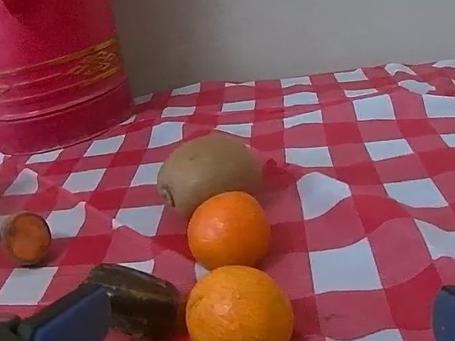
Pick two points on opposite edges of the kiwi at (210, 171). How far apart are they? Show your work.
True span: about 5.6 cm
Endpoints: (159, 191), (256, 154)
Span in the image = sqrt((256 - 159)^2 + (191 - 154)^2) = 104 px
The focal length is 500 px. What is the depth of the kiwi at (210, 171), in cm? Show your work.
Distance = focal length * true span / span in the image = 500 * 5.6 / 104 = 26.9 cm
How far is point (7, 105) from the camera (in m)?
0.39
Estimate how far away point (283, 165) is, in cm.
31.6
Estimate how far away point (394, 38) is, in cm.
53.0
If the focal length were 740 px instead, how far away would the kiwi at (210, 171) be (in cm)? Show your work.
Distance = focal length * true span / span in the image = 740 * 5.6 / 104 = 39.8 cm
